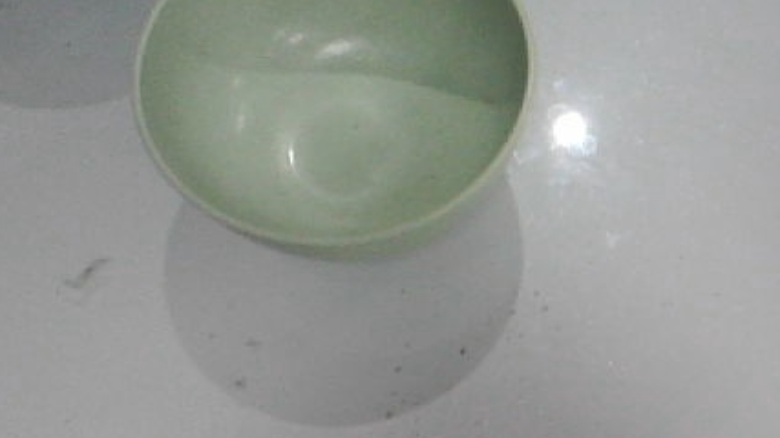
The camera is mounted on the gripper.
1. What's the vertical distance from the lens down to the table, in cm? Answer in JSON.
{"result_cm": 31.7}
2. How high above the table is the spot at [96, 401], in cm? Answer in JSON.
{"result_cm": 0.0}
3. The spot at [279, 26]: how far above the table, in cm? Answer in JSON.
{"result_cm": 2.8}
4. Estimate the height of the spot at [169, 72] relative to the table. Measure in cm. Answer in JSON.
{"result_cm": 4.8}
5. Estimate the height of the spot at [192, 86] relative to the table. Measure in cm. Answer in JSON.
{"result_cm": 3.8}
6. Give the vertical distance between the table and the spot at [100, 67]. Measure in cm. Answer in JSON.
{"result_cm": 0.0}
